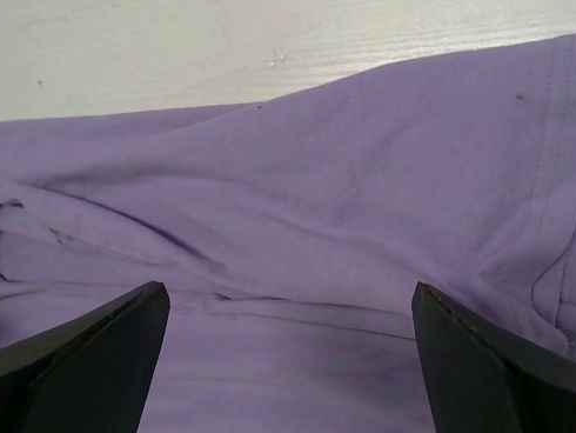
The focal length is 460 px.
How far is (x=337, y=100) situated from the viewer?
22.7cm

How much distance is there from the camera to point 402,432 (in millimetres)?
219

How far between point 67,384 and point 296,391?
0.18 metres

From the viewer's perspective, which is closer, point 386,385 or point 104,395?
point 104,395

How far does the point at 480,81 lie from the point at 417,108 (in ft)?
0.09

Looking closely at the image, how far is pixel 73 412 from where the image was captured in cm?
9.0

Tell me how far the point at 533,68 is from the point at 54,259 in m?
0.31

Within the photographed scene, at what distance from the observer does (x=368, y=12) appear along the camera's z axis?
0.22 metres

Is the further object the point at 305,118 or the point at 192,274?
the point at 192,274

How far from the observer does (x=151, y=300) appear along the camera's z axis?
0.438 feet

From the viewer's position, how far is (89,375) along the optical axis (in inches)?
3.81

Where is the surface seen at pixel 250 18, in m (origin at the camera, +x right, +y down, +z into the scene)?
(-0.019, -0.105, 0.251)

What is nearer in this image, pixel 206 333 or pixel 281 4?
pixel 281 4

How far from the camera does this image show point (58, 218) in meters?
0.31

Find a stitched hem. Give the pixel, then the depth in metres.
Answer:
(574, 164), 0.180 metres

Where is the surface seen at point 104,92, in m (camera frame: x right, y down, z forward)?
(-0.117, -0.078, 0.301)

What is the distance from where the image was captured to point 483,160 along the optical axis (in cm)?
19.8

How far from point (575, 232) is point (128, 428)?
7.07 inches
